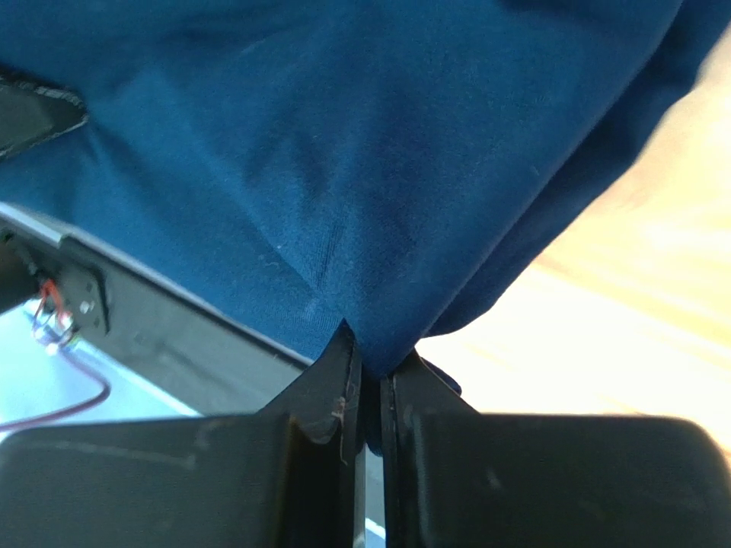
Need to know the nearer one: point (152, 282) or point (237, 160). Point (237, 160)
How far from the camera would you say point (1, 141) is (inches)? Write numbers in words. Seven inches
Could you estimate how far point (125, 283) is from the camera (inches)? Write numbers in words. Sixteen inches
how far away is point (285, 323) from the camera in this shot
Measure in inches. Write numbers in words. Six inches
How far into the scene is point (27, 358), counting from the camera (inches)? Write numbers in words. Twenty-three inches
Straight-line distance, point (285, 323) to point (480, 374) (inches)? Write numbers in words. Six inches
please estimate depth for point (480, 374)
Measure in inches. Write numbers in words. Eleven inches
